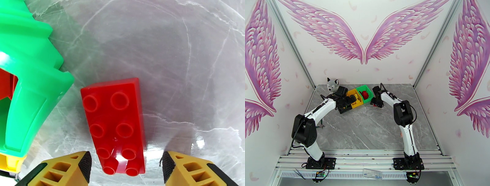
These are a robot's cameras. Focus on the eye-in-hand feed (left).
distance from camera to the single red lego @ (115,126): 0.073 m.
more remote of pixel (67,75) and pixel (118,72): Pixel (118,72).
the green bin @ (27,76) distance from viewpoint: 0.044 m.
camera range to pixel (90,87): 0.071 m.
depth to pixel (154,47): 0.075 m.
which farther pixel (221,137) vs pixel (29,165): Pixel (29,165).
